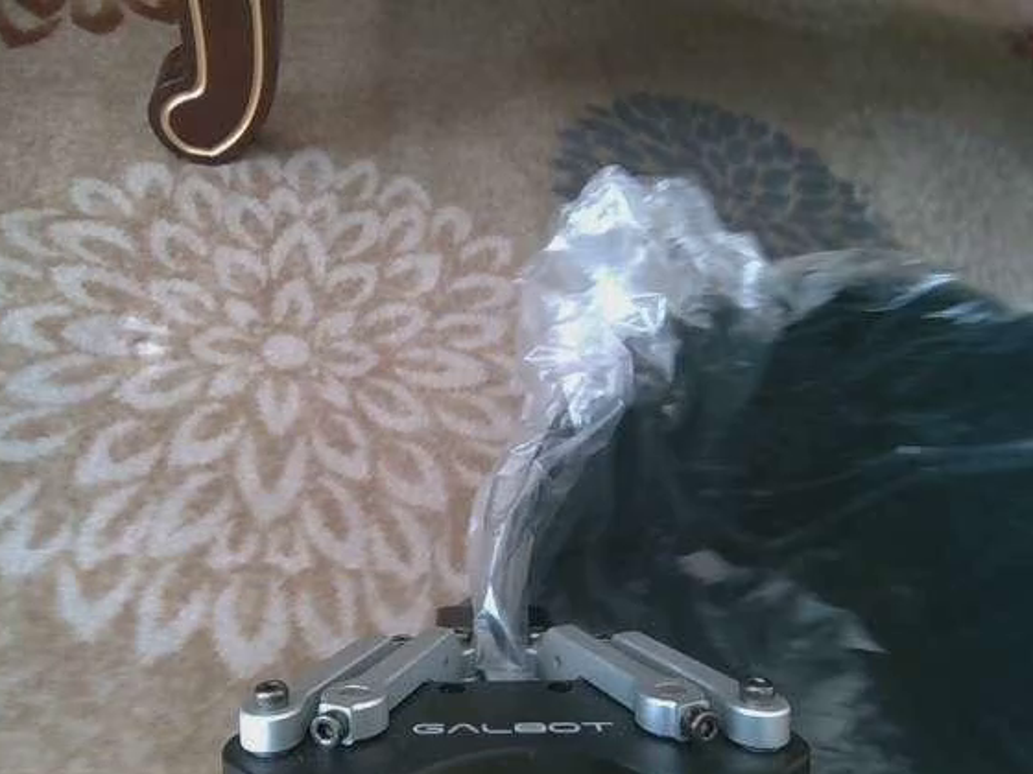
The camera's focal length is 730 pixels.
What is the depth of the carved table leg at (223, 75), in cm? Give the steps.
Physical span ≈ 8.7 cm
Opposite edges: (166, 57), (273, 92)
Apparent span = √((273 - 166)² + (92 - 57)²) = 113 px
Depth = focal length · physical span / apparent span = 730 · 8.7 / 113 = 56.2 cm
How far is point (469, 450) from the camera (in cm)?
49.2
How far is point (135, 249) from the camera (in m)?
0.52
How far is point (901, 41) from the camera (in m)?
1.04
